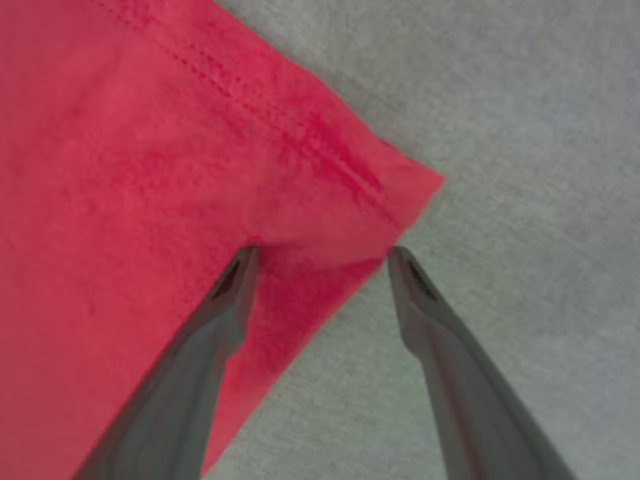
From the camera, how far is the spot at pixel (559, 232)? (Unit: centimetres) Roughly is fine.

~16 cm

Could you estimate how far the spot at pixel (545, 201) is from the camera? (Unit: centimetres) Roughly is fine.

~15 cm

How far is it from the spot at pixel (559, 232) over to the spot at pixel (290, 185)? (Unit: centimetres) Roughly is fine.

~13 cm

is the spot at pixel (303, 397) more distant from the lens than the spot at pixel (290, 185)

Yes

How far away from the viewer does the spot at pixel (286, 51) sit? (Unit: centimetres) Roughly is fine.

~12 cm

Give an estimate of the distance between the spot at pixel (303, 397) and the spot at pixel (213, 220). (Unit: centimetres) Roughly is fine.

~10 cm

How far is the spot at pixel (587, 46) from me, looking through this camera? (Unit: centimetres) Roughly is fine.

~14 cm

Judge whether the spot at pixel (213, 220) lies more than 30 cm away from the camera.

No

